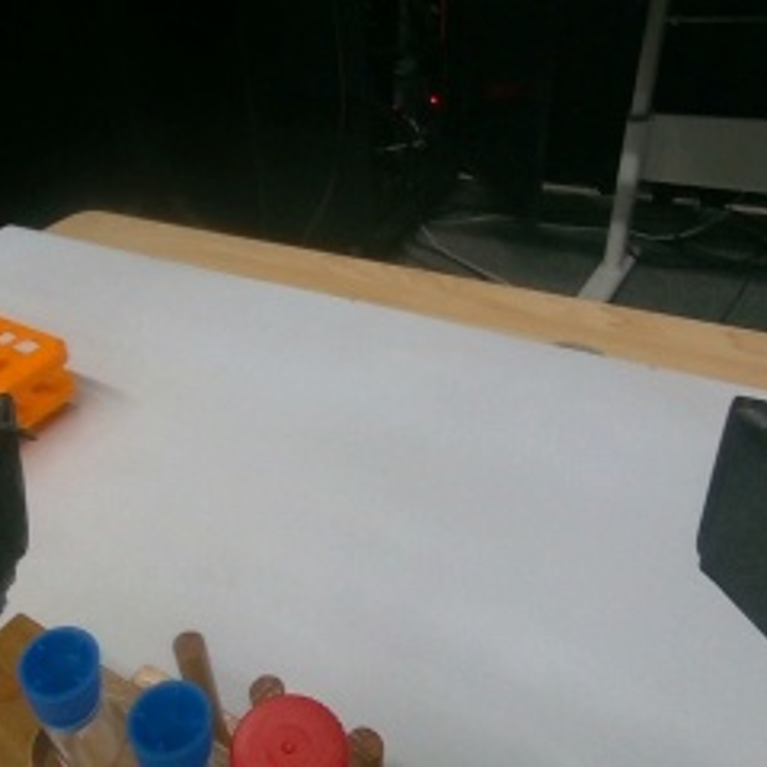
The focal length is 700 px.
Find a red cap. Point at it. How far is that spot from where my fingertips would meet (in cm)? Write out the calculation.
Where the fingertips would meet: pixel (344, 423), depth ≈ 11.2 cm
Red cap: pixel (289, 736), depth ≈ 11.7 cm
Forward = object depth − fingertip depth = 11.7 − 11.2 = 0.5 cm
Right of the fingertips ≈ -0.9 cm
Down from the fingertips ≈ 5.4 cm
Total distance = √(forward² + right² + down²) = √(0.5² + (-0.9)² + 5.4²) = 5.5 cm
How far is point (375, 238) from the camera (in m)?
1.855
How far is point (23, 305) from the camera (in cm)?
55.1
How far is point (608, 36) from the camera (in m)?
1.839
